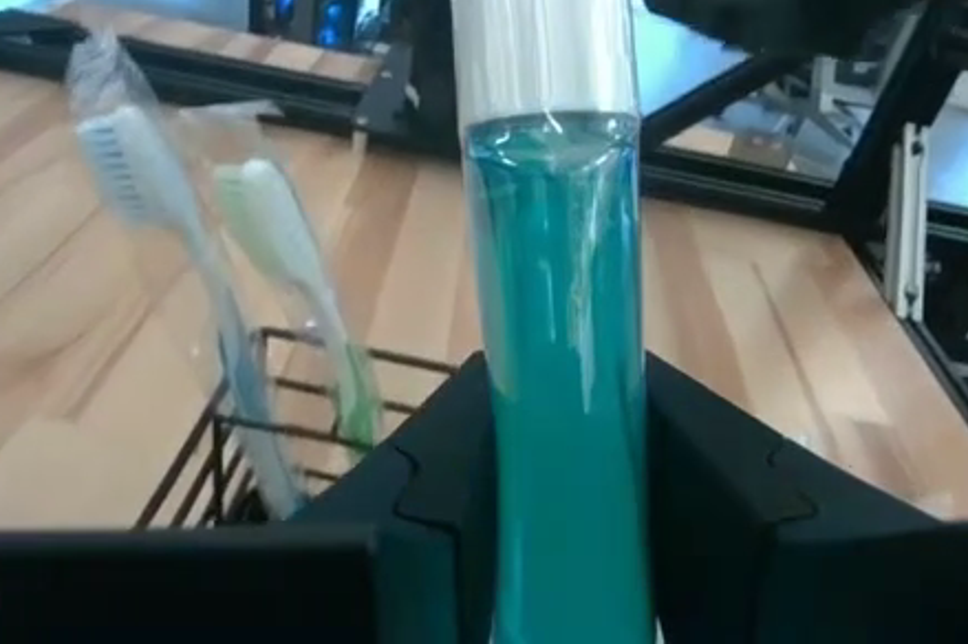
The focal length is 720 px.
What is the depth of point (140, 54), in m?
0.598
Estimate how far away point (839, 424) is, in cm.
40.4
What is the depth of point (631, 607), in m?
0.082
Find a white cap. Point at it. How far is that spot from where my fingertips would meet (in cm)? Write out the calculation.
Where the fingertips would meet: at (567, 378), depth ≈ 11.0 cm
White cap: at (543, 23), depth ≈ 8.3 cm
Ahead = object depth - fingertip depth = 8.3 - 11.0 = -2.7 cm
Right of the fingertips ≈ -0.5 cm
Down from the fingertips ≈ -4.6 cm
Total distance = √(ahead² + right² + down²) = √((-2.7)² + (-0.5)² + (-4.6)²) = 5.4 cm
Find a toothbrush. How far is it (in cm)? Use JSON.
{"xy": [135, 166], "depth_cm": 15.7}
